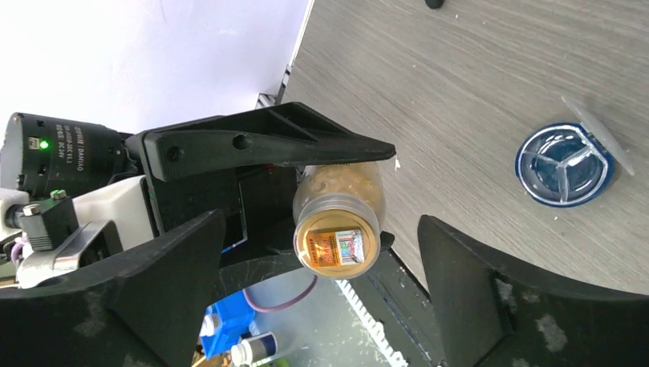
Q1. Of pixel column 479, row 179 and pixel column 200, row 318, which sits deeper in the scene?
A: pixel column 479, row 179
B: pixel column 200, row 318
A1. A

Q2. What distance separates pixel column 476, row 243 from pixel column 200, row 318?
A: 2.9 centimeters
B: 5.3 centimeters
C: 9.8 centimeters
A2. C

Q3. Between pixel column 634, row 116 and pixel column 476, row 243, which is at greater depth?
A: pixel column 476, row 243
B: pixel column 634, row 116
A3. B

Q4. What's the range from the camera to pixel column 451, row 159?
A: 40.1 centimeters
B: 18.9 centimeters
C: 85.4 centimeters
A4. A

